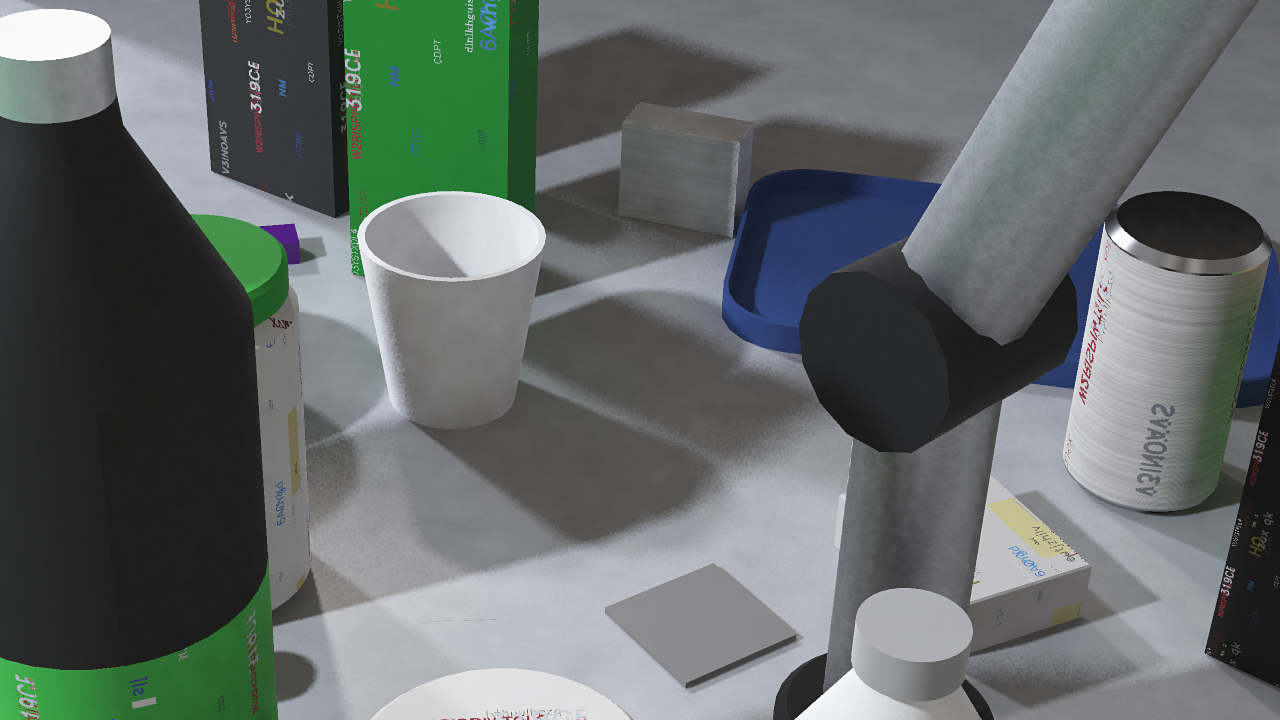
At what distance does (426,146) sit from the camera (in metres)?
0.977

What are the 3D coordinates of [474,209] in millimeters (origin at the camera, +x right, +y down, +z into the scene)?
(-73, -66, 932)

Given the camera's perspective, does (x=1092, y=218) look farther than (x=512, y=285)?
No

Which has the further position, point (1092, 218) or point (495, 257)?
point (495, 257)

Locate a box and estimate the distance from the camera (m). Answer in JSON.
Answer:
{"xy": [685, 169], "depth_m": 1.064}

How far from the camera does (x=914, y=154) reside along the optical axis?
45.95 inches

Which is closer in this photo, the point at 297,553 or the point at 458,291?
the point at 297,553

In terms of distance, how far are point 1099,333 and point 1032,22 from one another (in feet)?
1.701

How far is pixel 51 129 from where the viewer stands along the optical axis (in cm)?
49.2

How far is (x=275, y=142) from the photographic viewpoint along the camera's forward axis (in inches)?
42.31

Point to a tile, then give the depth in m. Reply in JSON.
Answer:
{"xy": [700, 625], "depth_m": 0.807}

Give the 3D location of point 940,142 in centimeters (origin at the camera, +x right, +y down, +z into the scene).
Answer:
(16.8, -12.2, 118.2)

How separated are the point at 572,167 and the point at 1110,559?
0.403 m

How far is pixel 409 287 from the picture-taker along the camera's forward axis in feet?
2.857

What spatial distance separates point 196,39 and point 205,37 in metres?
0.193

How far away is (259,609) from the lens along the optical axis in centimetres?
57.4

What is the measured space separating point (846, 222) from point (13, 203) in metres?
0.646

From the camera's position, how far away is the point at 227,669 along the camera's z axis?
56.5 cm

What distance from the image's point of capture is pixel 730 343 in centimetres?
98.9
